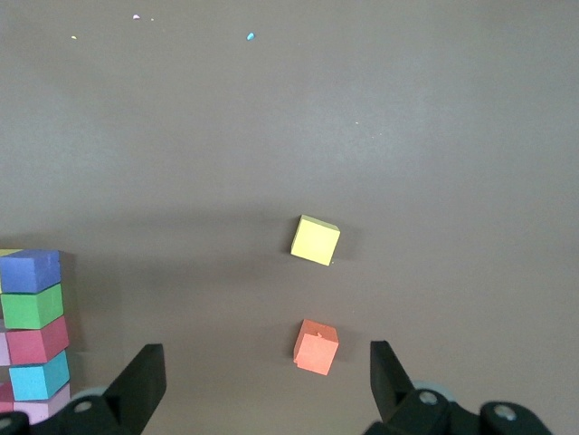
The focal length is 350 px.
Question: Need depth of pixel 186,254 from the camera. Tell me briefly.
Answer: 0.615 m from the camera.

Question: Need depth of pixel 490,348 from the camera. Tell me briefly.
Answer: 0.630 m from the camera.

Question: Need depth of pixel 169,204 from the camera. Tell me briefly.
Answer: 0.603 m from the camera.

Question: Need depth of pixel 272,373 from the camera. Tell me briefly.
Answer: 0.646 m from the camera.

